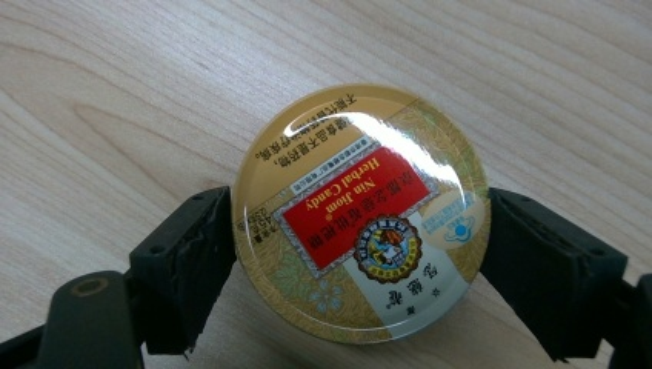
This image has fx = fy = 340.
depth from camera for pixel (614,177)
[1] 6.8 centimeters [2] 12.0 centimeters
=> [2]
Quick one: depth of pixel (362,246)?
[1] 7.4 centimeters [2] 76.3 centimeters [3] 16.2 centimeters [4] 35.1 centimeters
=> [1]
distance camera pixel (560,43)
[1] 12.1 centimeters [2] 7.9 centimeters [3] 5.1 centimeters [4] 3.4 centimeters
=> [1]
